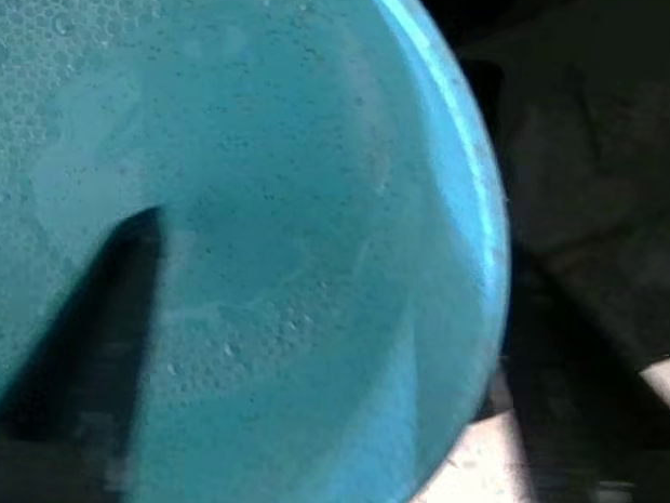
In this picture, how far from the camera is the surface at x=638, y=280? 158 millimetres
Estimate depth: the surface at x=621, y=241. 153 millimetres
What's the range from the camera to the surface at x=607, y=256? 155 millimetres
